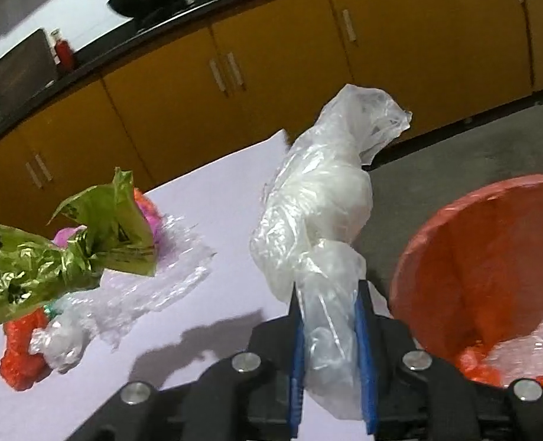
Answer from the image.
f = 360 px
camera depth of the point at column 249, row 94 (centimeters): 109
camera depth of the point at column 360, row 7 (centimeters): 96
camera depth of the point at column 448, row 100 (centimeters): 116
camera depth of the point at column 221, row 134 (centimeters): 115
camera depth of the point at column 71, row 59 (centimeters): 135
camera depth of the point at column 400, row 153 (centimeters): 130
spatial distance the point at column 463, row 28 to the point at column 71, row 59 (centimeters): 163
